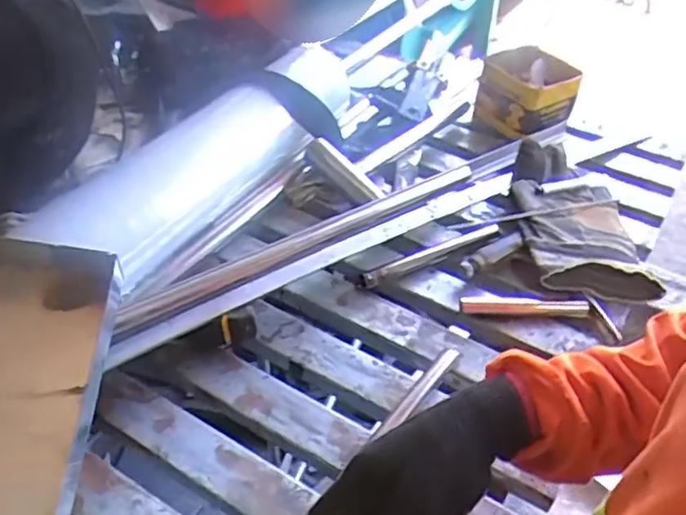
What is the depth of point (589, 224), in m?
0.753
